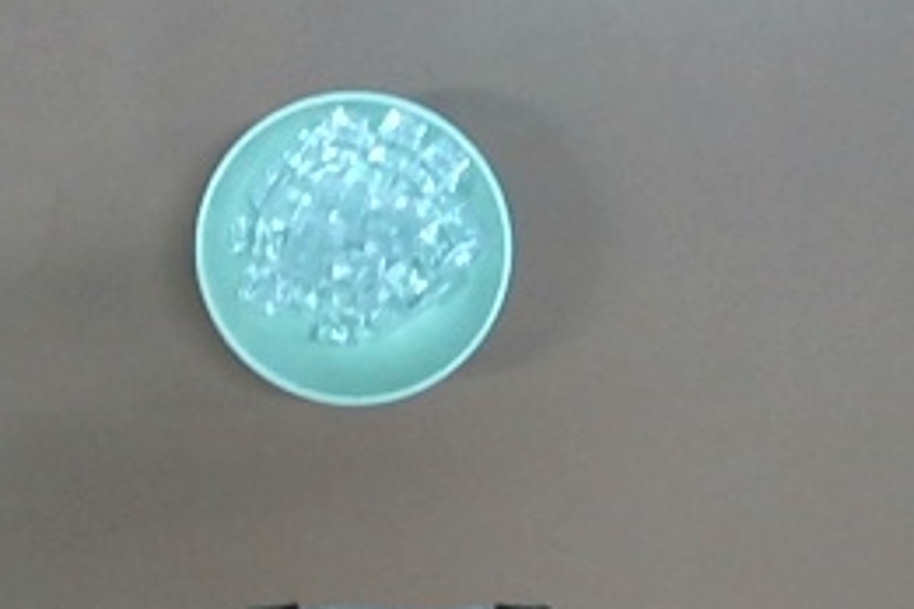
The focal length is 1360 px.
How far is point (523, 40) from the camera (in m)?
0.623
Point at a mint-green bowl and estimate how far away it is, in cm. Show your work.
Pixel: (379, 372)
Endpoints: (197, 248), (509, 248)
Apparent span = 509 - 197 = 312 px
Physical span: about 13.5 cm
Depth = focal length * physical span / apparent span = 1360 * 13.5 / 312 = 58.8 cm
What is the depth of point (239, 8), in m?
0.619
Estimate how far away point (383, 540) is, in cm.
64.5
